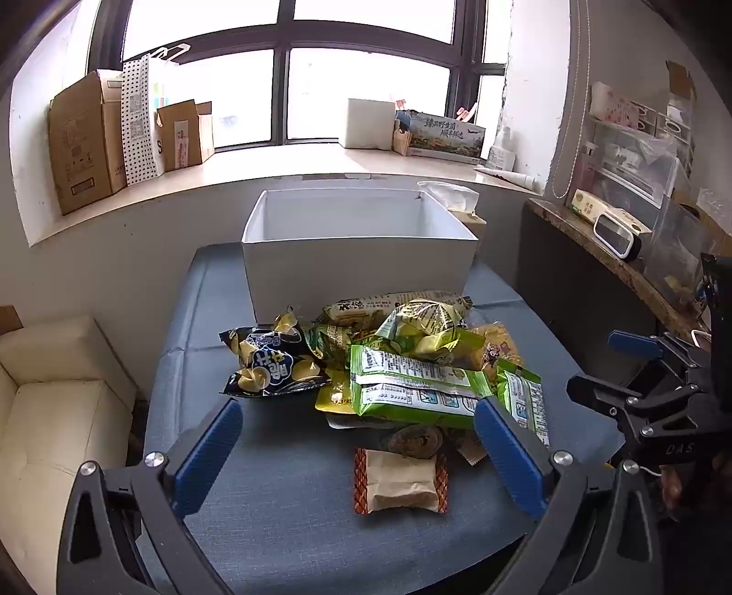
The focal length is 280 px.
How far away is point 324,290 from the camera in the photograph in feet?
1.105

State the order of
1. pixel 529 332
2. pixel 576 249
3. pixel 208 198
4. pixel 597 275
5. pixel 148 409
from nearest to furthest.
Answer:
pixel 529 332 < pixel 208 198 < pixel 148 409 < pixel 576 249 < pixel 597 275

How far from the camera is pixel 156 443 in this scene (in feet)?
0.691

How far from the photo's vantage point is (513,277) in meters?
0.840

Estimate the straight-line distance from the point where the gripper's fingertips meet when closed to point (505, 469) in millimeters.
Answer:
75

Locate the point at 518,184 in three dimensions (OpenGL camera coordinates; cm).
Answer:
(47.4, 39.9, -68.2)

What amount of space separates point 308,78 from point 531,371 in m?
1.112

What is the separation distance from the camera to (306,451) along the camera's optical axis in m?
0.235

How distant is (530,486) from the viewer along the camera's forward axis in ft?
0.200

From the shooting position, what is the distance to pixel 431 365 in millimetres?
260

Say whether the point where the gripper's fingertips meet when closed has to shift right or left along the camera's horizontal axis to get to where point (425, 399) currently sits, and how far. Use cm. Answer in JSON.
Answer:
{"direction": "right", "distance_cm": 5.3}

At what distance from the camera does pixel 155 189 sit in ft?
1.496

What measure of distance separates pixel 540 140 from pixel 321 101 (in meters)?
0.772

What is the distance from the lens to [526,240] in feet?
2.451

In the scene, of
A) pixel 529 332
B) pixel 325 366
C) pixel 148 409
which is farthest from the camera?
pixel 148 409

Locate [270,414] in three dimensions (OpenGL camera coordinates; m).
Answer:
(-0.091, -0.097, -0.260)

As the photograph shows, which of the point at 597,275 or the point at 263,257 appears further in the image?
the point at 597,275

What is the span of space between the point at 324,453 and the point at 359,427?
4.3 centimetres

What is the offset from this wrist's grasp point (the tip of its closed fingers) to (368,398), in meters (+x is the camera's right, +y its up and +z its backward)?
(0.006, -0.029, -0.085)

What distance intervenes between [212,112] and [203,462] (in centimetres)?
113.2

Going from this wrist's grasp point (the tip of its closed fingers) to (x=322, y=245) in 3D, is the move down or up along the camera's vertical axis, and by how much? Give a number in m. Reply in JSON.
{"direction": "up", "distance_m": 0.112}

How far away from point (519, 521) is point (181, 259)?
0.705m

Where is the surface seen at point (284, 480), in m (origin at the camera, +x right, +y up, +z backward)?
(-0.068, -0.144, -0.211)

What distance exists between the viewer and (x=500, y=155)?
2.351ft

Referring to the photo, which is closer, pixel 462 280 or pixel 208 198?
pixel 462 280

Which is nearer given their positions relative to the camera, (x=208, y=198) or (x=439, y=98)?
(x=208, y=198)

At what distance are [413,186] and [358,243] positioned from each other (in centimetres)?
34.8
